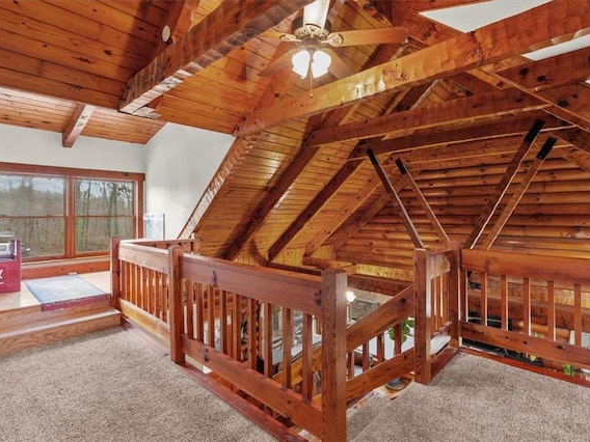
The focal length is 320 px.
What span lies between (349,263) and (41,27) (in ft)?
18.9

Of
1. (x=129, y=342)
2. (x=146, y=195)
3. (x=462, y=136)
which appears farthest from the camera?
(x=146, y=195)

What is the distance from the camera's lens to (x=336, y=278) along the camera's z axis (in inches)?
54.7

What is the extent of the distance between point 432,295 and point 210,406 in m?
1.77

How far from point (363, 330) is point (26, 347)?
279cm

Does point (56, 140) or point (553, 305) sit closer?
point (553, 305)

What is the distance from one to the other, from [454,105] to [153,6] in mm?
2694

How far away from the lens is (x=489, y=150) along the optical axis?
382 centimetres

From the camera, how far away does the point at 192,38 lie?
1.91 metres

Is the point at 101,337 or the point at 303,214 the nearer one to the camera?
the point at 101,337

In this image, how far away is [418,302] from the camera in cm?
211

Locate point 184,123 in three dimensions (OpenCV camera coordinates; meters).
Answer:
(-1.08, -0.95, 3.13)

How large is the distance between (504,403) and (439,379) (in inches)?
15.1

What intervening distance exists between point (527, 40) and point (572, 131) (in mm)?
2266

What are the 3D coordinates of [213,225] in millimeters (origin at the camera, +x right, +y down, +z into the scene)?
(-1155, 65, 4547)

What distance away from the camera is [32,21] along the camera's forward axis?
212cm

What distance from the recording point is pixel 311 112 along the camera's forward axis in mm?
2799

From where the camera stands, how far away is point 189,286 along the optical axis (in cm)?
229

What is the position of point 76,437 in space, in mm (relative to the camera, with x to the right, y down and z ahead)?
(-1104, 1097, 1635)

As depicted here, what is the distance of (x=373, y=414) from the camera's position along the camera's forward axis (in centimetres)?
219

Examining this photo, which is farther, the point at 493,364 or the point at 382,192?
the point at 382,192

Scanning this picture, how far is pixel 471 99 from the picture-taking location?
9.41 ft

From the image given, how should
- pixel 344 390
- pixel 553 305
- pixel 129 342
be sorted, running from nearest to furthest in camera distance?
1. pixel 344 390
2. pixel 553 305
3. pixel 129 342
